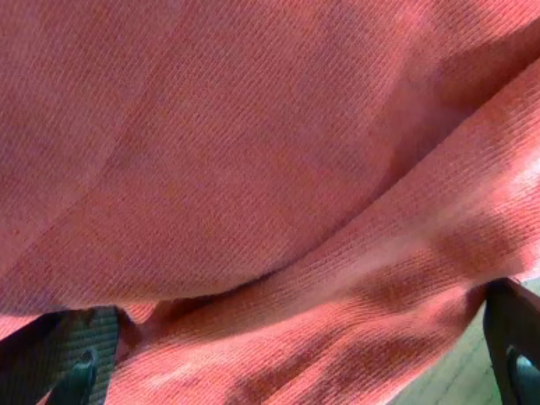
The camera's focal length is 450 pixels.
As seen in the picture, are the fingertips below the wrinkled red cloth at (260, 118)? yes
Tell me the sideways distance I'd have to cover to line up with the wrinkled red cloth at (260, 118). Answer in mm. left: 6 millimetres
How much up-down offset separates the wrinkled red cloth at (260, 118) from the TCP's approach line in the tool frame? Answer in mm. up: 44 millimetres
